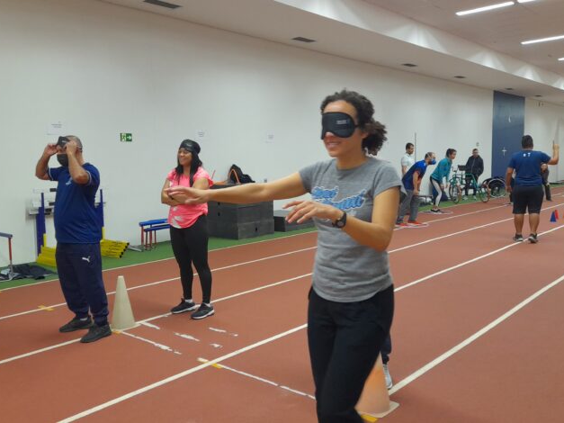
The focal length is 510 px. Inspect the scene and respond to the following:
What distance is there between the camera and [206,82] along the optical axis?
416 inches

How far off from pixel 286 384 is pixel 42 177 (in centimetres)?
311

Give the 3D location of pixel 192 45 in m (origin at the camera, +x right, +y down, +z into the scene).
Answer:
(-1.83, -3.37, 10.23)

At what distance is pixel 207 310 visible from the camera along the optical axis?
17.1 ft

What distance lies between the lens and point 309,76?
13.2m

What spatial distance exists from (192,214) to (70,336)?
5.27ft

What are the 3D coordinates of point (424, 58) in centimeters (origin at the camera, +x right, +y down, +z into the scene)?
(404, -436, 1447)

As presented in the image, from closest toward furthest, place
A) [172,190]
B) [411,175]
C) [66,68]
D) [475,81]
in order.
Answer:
1. [172,190]
2. [66,68]
3. [411,175]
4. [475,81]

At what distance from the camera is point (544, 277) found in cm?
678

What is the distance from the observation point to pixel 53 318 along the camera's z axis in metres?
5.25

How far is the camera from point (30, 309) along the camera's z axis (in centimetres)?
558

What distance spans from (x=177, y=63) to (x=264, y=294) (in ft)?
19.3

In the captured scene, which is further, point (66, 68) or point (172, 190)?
point (66, 68)

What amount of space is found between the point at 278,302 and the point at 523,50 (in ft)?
48.7

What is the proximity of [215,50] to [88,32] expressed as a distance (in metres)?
2.87

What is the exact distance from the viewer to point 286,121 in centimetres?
1269

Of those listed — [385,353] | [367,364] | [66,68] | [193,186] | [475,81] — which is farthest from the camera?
[475,81]

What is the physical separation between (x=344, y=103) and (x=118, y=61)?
792 cm

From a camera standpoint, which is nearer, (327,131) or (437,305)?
(327,131)

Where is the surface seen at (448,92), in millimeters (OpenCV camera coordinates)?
(6197, -4443, 18983)

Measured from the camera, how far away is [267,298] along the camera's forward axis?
19.3 ft

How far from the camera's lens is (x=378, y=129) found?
225 centimetres
